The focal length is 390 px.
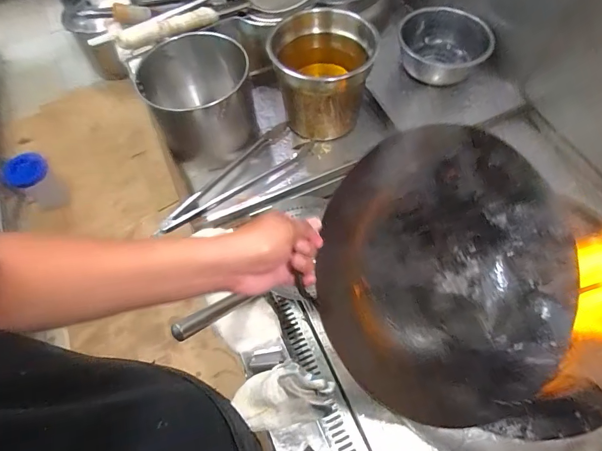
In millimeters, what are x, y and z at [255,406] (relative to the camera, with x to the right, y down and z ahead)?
(-70, 282, 599)

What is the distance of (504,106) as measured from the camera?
1015mm

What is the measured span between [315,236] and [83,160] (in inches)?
76.48

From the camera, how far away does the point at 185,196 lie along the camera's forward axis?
34.24 inches

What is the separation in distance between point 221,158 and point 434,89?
0.594 metres

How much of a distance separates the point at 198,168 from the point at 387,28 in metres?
0.727

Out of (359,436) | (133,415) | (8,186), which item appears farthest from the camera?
(8,186)

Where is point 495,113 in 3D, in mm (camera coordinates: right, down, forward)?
(508, -294, 1010)

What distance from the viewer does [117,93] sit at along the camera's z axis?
2116mm

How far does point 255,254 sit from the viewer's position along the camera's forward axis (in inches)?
16.22

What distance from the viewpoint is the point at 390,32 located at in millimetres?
1175

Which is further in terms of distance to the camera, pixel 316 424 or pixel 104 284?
pixel 316 424

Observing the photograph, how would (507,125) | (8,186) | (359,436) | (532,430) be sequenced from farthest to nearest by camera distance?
(8,186), (507,125), (359,436), (532,430)

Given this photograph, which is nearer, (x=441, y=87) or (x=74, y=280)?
(x=74, y=280)

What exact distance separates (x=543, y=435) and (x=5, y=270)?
0.741 meters

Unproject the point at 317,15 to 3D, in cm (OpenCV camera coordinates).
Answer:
(3.7, -46.8, 86.6)

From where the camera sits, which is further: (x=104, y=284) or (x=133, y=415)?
(x=104, y=284)

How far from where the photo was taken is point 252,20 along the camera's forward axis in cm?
93.9

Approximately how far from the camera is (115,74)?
222.4cm

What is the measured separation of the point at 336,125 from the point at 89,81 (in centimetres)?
203.2

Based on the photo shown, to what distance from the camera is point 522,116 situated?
1.011 meters

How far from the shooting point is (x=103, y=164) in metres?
1.985

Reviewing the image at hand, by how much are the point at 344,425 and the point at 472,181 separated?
494 millimetres
